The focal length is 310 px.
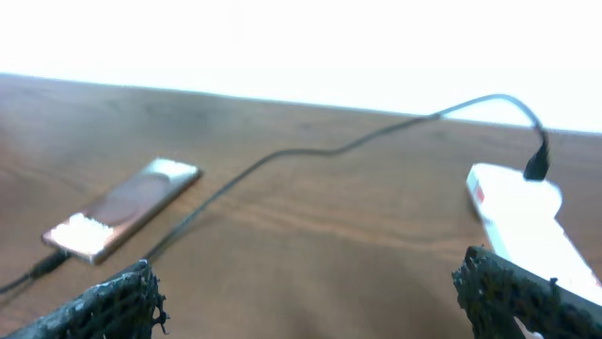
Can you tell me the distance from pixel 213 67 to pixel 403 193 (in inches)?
17.90

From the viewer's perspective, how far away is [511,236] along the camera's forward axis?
28.1 centimetres

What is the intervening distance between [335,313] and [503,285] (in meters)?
0.191

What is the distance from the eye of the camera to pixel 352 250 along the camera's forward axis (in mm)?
298

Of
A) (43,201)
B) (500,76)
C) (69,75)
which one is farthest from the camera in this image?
(69,75)

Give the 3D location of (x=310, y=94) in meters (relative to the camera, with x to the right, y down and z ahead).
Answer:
(0.025, -0.145, 0.604)

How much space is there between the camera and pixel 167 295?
254mm

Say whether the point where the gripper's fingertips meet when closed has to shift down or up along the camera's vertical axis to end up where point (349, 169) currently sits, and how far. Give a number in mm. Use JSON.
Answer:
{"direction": "up", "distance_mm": 32}

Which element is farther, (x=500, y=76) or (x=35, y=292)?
(x=500, y=76)

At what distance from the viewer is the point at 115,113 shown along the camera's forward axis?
55.5 centimetres

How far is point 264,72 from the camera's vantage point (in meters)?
0.597

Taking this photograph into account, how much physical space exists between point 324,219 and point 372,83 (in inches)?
13.18

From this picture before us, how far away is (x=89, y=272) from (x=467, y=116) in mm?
606

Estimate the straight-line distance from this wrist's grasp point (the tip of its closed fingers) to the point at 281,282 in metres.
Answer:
0.185

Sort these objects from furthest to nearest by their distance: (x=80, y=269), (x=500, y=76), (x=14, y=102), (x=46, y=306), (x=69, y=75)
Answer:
(x=69, y=75) → (x=14, y=102) → (x=500, y=76) → (x=80, y=269) → (x=46, y=306)

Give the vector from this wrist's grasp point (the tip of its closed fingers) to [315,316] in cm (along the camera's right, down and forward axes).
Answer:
(1.4, 8.3, 14.6)

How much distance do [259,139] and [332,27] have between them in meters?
0.237

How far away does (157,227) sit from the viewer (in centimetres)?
32.0

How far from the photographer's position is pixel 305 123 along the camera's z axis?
530 mm

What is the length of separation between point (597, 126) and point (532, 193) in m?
0.383

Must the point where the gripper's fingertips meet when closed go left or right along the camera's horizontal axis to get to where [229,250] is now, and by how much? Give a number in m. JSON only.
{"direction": "left", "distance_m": 0.066}

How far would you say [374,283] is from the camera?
26.7cm

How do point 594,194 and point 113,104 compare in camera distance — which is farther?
point 113,104

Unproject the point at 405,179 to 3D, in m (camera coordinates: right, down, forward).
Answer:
(0.140, 0.015, 0.397)

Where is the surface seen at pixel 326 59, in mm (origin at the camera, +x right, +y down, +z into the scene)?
(52, -198, 558)

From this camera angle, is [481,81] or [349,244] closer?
[349,244]

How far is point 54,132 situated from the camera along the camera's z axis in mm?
492
